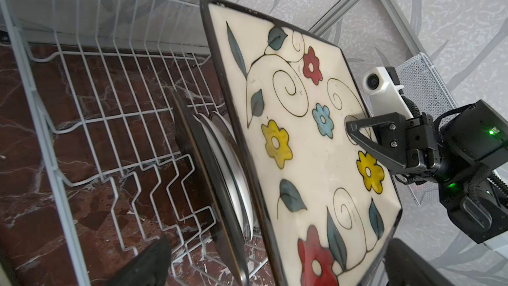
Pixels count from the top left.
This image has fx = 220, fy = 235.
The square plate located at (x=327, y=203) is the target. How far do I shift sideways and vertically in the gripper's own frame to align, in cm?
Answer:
Right: 4.2 centimetres, down: 4.5 centimetres.
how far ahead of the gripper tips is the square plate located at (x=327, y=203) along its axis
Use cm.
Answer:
7.1 centimetres.
